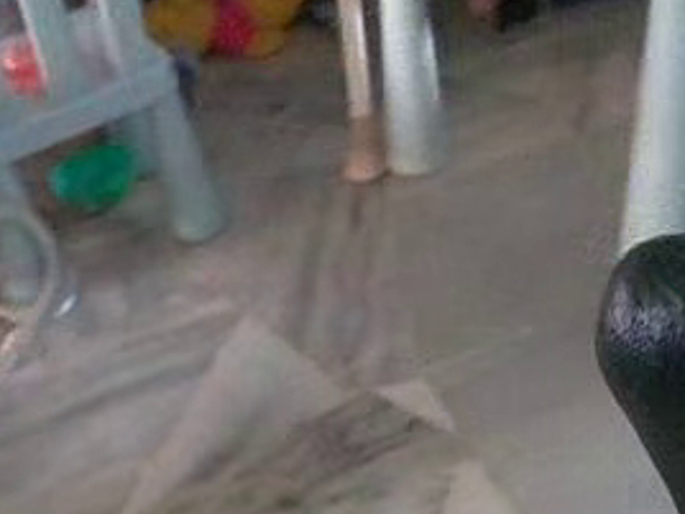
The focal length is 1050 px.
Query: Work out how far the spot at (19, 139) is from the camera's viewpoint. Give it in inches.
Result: about 47.2 inches
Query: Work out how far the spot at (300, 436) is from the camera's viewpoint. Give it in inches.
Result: about 44.1 inches
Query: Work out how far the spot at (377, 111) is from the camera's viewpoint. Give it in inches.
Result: about 57.9 inches
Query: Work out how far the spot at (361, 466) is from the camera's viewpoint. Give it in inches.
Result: about 42.5 inches
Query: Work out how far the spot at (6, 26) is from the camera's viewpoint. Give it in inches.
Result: about 45.7 inches
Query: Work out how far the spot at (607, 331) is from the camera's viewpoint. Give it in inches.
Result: about 4.2 inches
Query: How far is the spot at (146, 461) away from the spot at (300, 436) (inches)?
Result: about 6.6 inches
